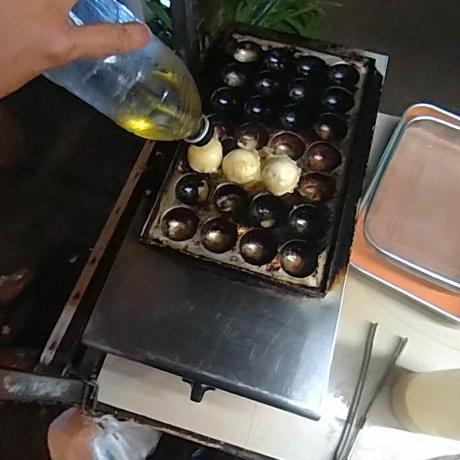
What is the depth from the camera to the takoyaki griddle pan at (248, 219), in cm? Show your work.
Edges: (311, 39), (234, 270)
True span parallel to the image plane ≈ 29.3 cm
Span in pixels = √((311 − 234)² + (270 − 39)²) = 243 px
Focal length ≈ 390 px
Distance from the camera = focal length × true span ÷ span in pixels = 390 × 29.3 ÷ 243 = 47.0 cm
